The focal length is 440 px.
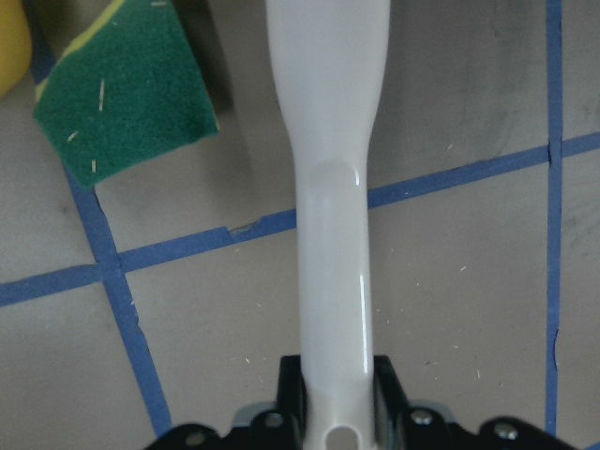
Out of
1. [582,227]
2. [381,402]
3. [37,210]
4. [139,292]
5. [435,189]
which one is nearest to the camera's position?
[381,402]

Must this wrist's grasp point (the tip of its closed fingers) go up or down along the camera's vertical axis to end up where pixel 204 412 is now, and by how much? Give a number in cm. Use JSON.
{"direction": "down", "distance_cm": 4.0}

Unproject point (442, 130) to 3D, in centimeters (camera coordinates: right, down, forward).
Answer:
(7.2, -4.9, 22.3)

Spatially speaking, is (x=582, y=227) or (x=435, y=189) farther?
(x=582, y=227)

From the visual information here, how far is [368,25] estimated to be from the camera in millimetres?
133

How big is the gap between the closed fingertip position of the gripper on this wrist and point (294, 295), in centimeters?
6.9

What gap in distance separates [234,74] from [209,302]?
4.19 inches

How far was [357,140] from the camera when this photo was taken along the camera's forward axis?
0.14 m

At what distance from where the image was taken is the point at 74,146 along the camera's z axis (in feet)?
0.50

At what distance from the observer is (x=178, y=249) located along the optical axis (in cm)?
20.1

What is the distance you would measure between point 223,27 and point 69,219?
0.341 feet

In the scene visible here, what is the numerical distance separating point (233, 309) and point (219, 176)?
6.7 cm

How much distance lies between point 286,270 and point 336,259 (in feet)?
0.28

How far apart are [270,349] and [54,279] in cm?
10.7

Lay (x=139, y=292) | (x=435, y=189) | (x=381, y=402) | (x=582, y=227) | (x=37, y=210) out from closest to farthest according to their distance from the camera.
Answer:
(x=381, y=402), (x=37, y=210), (x=139, y=292), (x=435, y=189), (x=582, y=227)

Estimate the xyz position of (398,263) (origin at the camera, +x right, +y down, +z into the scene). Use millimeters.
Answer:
(53, 20, 237)

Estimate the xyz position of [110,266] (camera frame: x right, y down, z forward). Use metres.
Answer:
(-0.085, 0.018, 0.194)

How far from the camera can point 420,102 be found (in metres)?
0.22

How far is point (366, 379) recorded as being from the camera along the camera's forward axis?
0.14 metres

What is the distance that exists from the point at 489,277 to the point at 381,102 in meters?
0.12

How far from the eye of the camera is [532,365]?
287 mm

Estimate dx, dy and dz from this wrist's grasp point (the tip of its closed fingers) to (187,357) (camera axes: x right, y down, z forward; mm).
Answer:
(-69, 7, 56)

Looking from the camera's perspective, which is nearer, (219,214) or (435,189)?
(219,214)

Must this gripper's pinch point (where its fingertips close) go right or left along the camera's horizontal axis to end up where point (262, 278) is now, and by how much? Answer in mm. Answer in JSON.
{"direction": "left", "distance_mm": 32}

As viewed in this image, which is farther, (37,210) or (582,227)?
(582,227)

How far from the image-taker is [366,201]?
140mm

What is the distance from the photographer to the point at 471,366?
27.2cm
